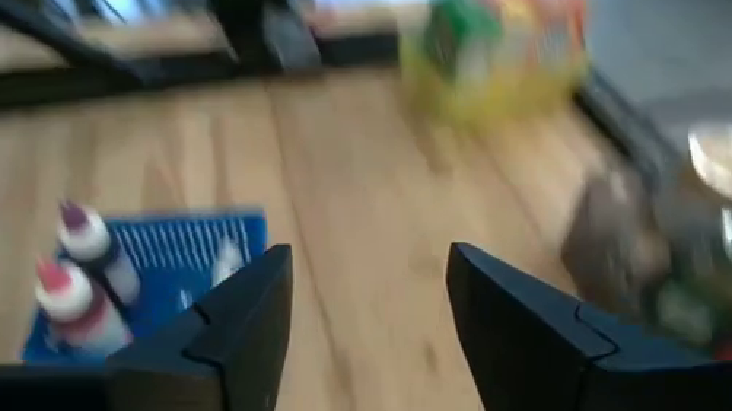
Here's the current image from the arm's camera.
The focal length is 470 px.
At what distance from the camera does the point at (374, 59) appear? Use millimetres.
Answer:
594 mm
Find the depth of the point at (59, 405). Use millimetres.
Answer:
34 mm
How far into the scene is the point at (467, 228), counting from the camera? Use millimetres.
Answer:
446 mm
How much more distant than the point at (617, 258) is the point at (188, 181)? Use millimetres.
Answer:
92 mm
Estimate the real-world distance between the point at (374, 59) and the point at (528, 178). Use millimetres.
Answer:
243 mm
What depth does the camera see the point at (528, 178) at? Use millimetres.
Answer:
492 mm
